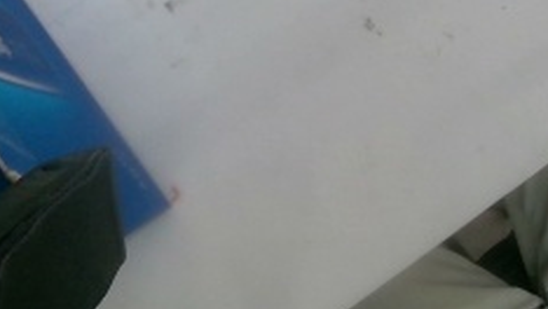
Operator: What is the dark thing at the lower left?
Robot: a dark, angular object, perhaps a gripper finger
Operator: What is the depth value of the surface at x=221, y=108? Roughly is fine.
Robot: approximately 37 centimeters
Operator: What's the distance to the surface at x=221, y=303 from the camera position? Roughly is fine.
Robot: approximately 38 centimeters
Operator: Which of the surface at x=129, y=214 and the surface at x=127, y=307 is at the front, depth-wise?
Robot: the surface at x=129, y=214
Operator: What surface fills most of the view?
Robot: a flat, whitish tabletop
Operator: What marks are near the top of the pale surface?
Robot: small dark smudges
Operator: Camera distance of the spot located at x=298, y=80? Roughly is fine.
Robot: approximately 37 centimeters
